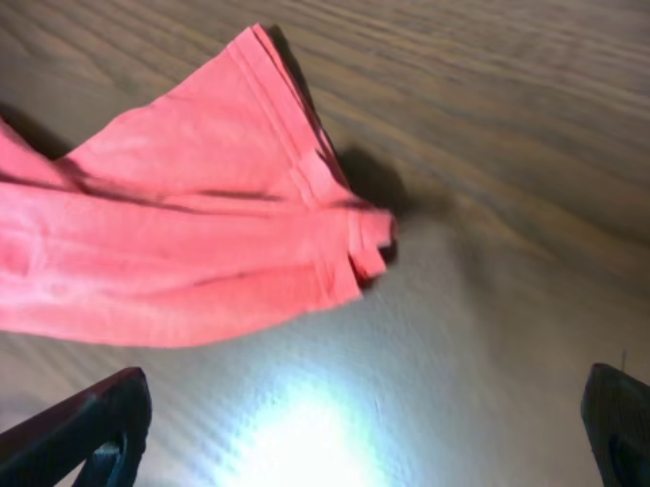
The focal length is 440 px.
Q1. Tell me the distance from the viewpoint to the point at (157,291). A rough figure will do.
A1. 248 millimetres.

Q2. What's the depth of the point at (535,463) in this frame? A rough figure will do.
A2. 188 millimetres.

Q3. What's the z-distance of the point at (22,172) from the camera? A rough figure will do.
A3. 284 millimetres.

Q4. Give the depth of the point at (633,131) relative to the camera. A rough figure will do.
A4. 195 millimetres.

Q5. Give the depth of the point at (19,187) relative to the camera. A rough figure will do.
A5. 273 millimetres.

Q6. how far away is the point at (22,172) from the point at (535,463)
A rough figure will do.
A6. 327 millimetres.

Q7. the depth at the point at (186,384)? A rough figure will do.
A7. 251 millimetres.

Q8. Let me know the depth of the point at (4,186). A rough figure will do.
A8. 275 millimetres.

